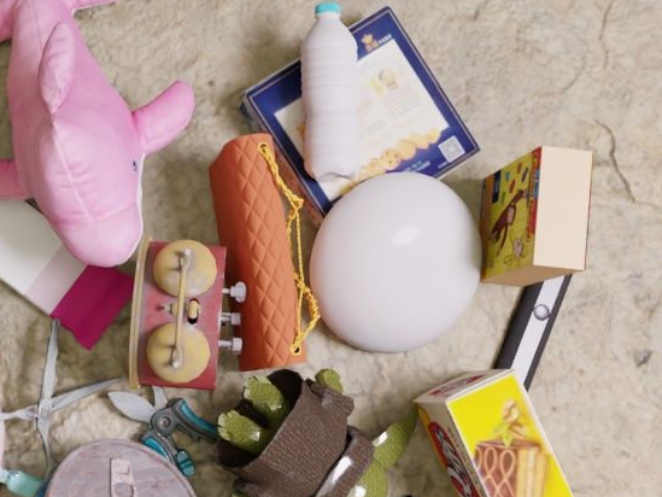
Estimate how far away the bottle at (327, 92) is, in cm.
86.3
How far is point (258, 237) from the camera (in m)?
0.83
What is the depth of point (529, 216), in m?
0.85
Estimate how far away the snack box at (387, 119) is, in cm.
90.8
